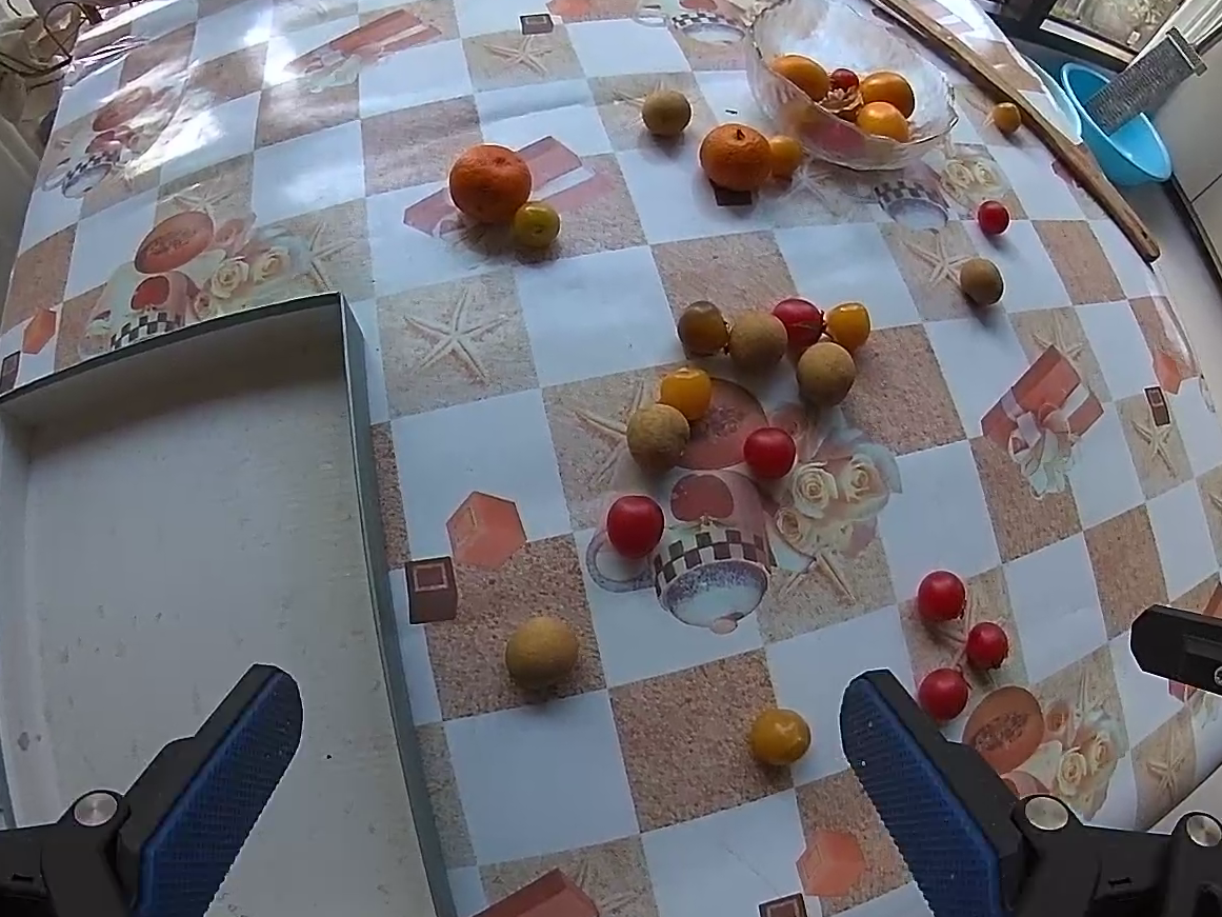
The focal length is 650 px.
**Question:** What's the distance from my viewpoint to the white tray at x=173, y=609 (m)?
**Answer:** Maybe 0.245 m.

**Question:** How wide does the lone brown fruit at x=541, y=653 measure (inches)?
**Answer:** 1.1 in, roughly.

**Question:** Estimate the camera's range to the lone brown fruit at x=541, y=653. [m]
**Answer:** I'd estimate 0.230 m.

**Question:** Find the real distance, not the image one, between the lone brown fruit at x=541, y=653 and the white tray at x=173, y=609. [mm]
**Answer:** Roughly 165 mm.

